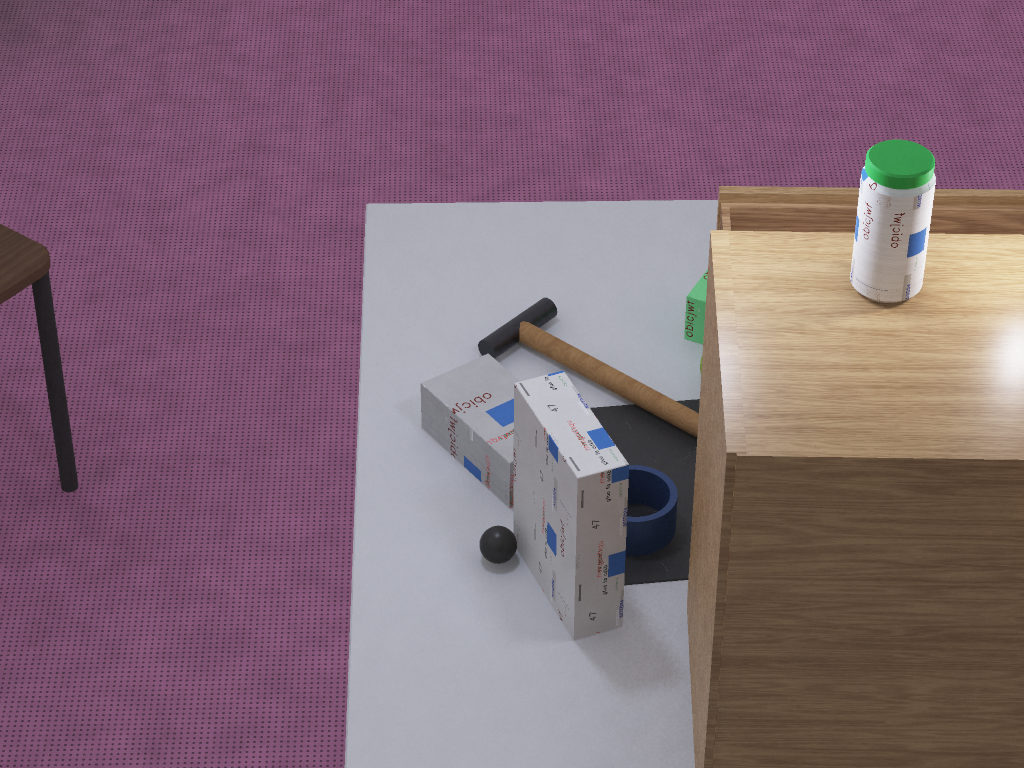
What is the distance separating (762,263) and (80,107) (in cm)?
292.7

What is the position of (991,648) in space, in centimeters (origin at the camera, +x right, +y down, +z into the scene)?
(41.7, 23.0, 219.2)

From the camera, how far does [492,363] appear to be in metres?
2.814

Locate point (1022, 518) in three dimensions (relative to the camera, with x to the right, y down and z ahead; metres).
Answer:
(0.425, 0.112, 2.097)

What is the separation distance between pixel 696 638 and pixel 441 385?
1.633 feet

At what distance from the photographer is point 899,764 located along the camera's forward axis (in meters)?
2.286

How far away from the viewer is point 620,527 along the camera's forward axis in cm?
249.2

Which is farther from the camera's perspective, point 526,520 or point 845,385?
point 526,520

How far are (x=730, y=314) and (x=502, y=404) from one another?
1.937 ft

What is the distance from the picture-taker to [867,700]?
2.235 m

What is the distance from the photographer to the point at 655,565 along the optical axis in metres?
2.648

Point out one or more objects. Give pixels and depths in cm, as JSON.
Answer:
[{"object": "hammer", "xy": [584, 364], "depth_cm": 287.8}, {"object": "ball", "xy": [498, 544], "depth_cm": 262.8}]

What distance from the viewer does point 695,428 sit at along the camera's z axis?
2795mm

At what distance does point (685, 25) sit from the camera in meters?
5.208

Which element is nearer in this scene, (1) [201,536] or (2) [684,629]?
(2) [684,629]

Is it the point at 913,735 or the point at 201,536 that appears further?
the point at 201,536

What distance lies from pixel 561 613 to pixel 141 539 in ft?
5.028

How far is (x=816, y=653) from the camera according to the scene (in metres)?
2.200
